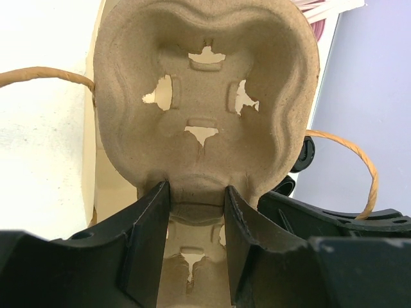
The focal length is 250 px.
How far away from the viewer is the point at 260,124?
141mm

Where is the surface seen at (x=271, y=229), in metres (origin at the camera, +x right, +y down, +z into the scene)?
(0.021, 0.022, 0.078)

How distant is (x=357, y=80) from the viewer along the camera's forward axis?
65.4cm

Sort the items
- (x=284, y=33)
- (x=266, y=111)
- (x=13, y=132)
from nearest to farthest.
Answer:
(x=284, y=33), (x=266, y=111), (x=13, y=132)

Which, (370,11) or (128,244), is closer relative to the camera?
(128,244)

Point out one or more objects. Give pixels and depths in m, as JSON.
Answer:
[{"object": "moulded-pulp cup carrier", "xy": [205, 96], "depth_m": 0.152}]

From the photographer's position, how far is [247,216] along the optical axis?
0.298 ft

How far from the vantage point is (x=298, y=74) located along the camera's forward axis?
12.0 centimetres

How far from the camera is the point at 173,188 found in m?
0.142

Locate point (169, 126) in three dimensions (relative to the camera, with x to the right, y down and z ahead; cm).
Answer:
(-2.1, -1.8, 15.5)

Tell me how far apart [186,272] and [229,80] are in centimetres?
12.1

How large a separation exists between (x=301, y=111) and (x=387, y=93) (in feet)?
2.027

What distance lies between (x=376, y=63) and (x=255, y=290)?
74.5cm

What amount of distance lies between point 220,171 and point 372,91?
25.55 inches

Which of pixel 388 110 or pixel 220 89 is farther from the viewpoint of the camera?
pixel 388 110

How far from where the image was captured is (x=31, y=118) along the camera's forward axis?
0.354 m

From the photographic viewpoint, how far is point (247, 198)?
0.146 metres

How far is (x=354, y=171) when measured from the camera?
0.635 meters
